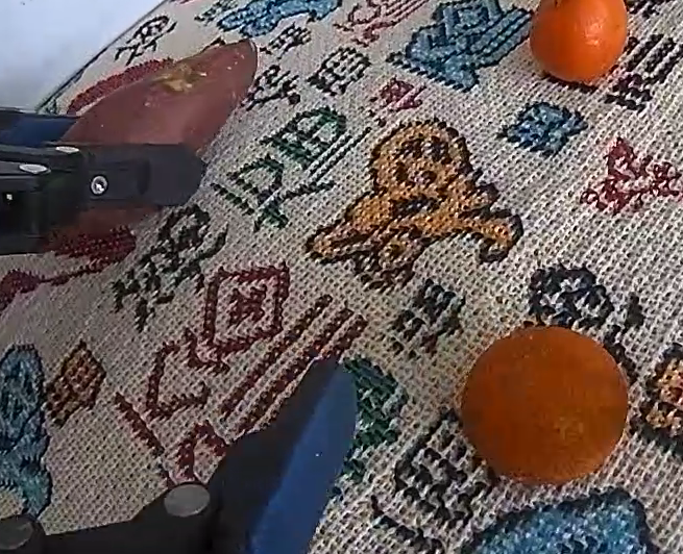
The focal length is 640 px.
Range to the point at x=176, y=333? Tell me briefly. The depth of the point at x=176, y=333 is 17.7 cm.
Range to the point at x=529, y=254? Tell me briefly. The depth of the point at x=529, y=254 is 15.1 cm.
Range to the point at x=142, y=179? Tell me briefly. The depth of the point at x=142, y=179 is 17.6 cm.
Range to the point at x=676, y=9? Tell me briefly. The depth of the point at x=676, y=9 is 18.4 cm.
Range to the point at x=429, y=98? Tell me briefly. The depth of the point at x=429, y=98 is 19.7 cm.
